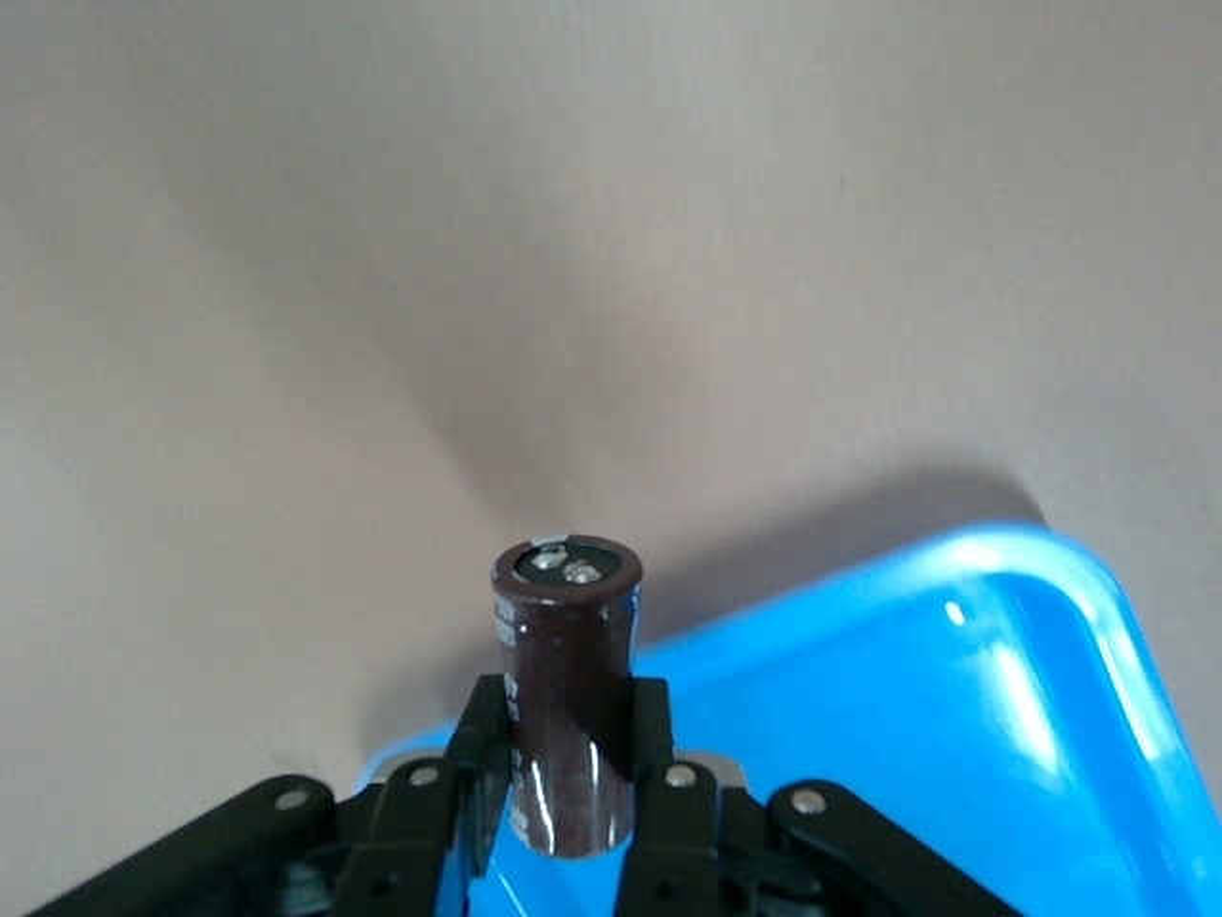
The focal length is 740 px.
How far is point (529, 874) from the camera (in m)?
0.292
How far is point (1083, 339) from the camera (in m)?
0.218
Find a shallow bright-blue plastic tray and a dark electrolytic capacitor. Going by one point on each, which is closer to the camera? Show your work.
Shallow bright-blue plastic tray: at (965, 679), depth ≈ 24.3 cm
Dark electrolytic capacitor: at (566, 587), depth ≈ 13.9 cm
Comparison: 13.9 < 24.3
Answer: dark electrolytic capacitor
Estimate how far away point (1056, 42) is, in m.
0.201
